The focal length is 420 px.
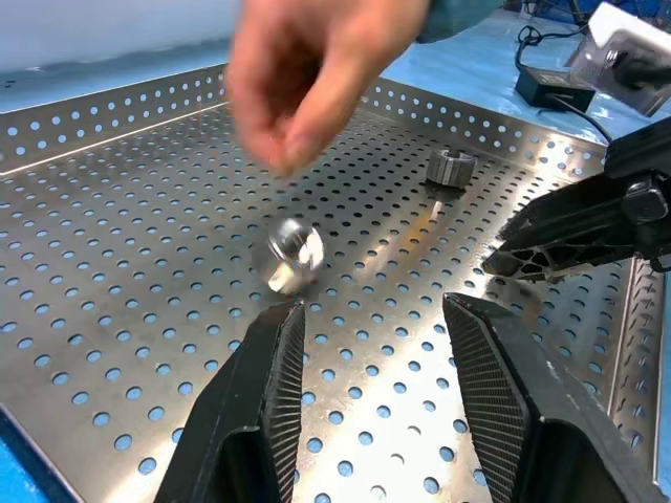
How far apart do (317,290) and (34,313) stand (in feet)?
0.464

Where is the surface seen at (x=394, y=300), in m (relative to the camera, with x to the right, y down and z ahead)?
(0.033, 0.026, 0.234)

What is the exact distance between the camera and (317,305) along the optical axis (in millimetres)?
227

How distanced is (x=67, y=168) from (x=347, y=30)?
0.774ft

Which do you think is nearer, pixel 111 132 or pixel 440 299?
pixel 440 299

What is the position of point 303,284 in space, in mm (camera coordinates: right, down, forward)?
(-18, 17, 230)

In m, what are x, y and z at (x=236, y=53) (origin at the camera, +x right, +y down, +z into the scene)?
(-0.048, -0.097, 0.198)

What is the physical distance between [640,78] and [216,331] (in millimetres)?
227

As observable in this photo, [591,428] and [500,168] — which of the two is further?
[500,168]

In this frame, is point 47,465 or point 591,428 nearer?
point 591,428

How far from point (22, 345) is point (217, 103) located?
0.982 feet

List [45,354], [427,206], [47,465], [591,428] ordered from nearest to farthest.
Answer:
1. [591,428]
2. [47,465]
3. [45,354]
4. [427,206]

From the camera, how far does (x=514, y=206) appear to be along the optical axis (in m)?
0.326

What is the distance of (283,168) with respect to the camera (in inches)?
8.24

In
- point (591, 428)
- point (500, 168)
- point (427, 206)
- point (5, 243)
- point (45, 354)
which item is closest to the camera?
point (591, 428)

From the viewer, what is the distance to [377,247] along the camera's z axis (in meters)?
0.269

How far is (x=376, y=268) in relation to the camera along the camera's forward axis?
0.253 metres

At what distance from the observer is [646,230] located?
0.183 metres

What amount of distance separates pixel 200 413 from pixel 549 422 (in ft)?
0.178

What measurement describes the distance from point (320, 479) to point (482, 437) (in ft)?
0.321

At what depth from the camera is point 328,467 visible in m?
0.162

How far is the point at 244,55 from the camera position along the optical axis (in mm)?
194

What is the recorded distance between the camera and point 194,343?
0.649 ft
